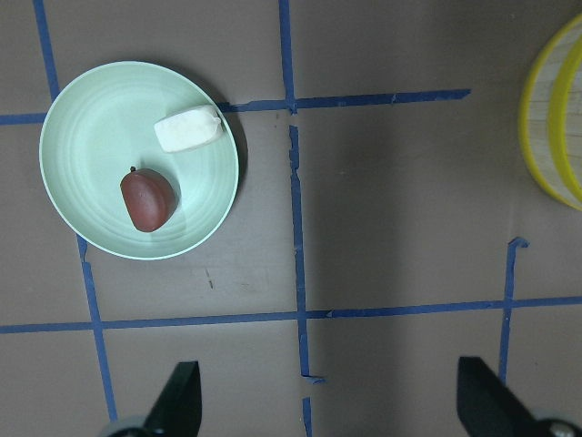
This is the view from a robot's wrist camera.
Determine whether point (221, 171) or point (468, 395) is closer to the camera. point (468, 395)
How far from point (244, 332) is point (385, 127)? 11.1 inches
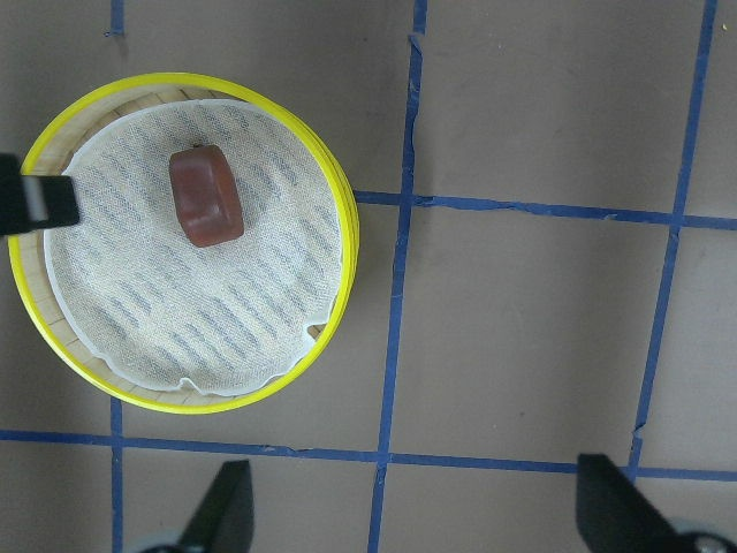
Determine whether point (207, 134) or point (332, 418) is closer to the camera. point (207, 134)
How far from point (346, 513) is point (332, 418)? 3.8 inches
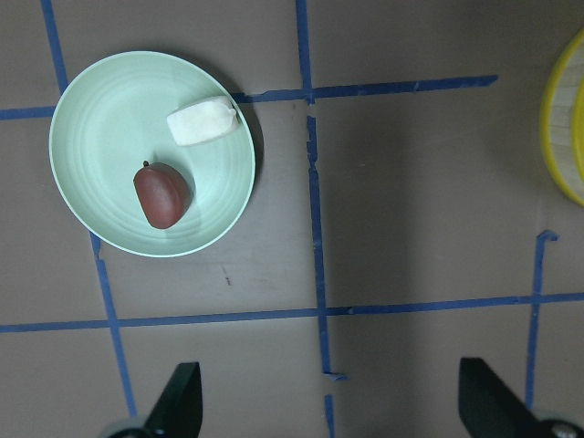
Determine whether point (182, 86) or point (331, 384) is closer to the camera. point (182, 86)
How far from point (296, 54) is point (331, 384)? 14.7 inches
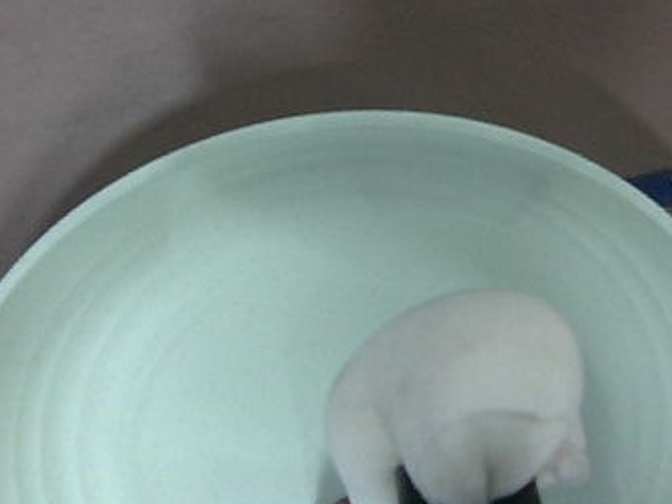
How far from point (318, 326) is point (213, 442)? 1.6 inches
